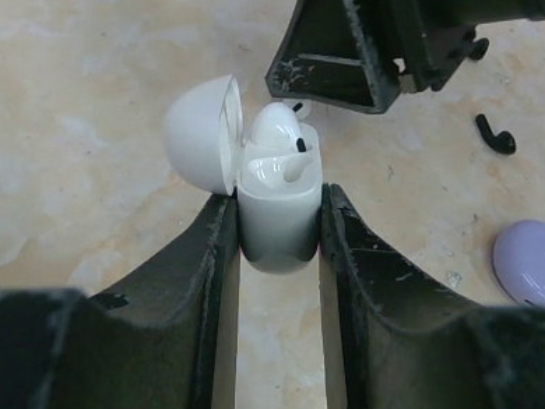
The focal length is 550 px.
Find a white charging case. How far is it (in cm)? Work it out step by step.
Pixel: (277, 179)
Endpoints: (195, 88), (316, 238)
Apparent size = sqrt((316 - 195)^2 + (238 - 88)^2) = 193 px
True size: about 4.6 cm
Depth = focal length * true size / apparent size = 550 * 4.6 / 193 = 13.1 cm
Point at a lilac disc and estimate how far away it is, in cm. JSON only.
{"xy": [538, 263], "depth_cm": 27.5}
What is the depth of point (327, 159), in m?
0.302
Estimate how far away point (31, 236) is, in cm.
23.3
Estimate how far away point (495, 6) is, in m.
0.204
